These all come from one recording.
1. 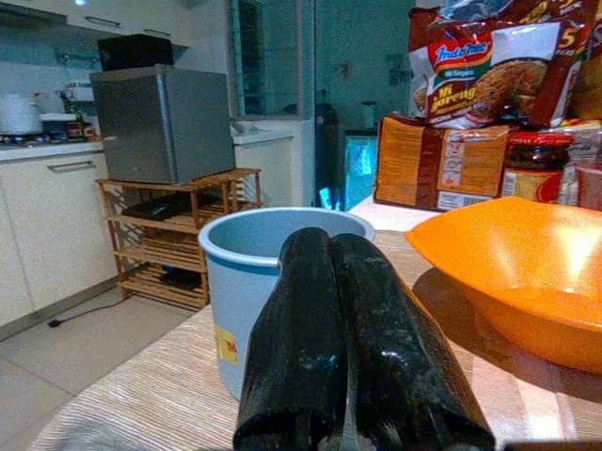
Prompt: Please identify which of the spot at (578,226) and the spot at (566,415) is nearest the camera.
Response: the spot at (566,415)

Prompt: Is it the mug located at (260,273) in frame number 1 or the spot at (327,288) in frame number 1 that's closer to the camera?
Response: the spot at (327,288) in frame number 1

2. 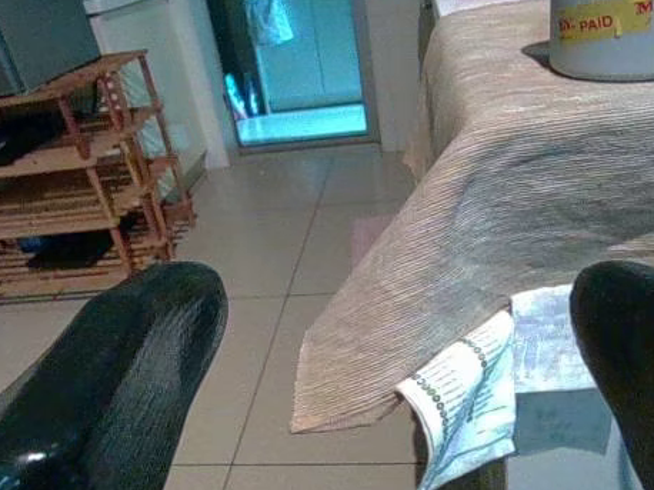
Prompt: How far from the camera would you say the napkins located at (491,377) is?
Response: 11.0 inches

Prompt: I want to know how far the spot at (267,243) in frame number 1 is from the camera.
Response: 8.8 inches

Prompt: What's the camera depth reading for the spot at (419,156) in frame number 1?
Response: 19.4 inches

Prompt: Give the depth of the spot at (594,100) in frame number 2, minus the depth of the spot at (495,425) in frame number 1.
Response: 3.1 inches

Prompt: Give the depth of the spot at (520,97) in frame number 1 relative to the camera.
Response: 17.0 inches

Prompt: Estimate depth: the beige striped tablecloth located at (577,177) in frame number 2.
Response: 9.8 inches

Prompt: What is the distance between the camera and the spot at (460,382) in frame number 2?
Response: 9.9 inches

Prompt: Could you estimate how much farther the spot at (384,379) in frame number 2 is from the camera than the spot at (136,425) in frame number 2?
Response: 7.2 inches

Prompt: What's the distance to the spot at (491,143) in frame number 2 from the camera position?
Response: 9.7 inches

